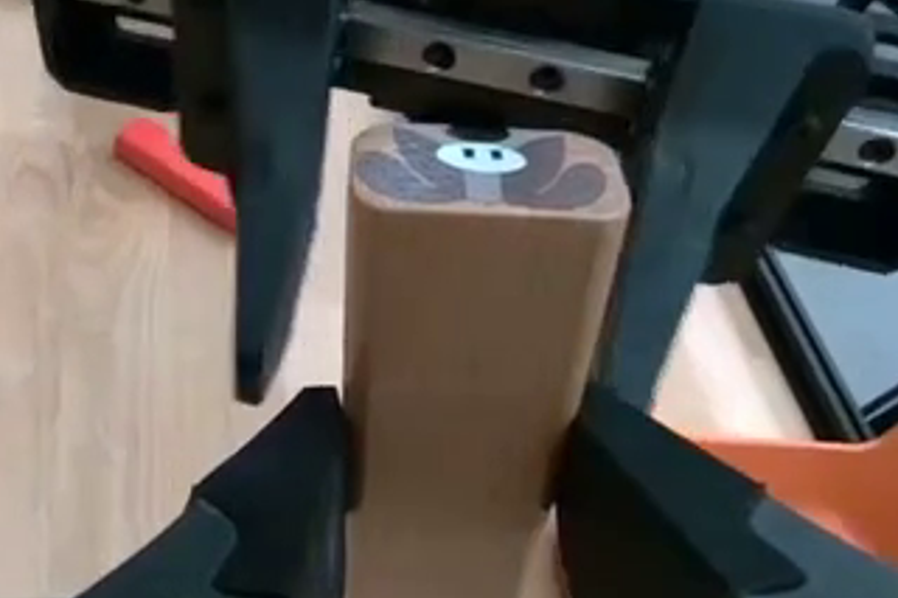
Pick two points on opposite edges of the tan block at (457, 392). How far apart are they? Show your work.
True size ~ 2.5 cm
Endpoints: (343, 388), (578, 398)
Size in the image = sqrt((578 - 343)**2 + (398 - 388)**2) = 235 px
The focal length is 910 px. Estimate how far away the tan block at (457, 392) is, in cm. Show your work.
Depth = focal length * true size / size in the image = 910 * 2.5 / 235 = 9.7 cm
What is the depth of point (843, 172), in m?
0.18
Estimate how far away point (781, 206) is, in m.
0.16
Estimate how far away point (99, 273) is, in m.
0.40
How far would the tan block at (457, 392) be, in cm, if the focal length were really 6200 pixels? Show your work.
Depth = focal length * true size / size in the image = 6200 * 2.5 / 235 = 66.0 cm
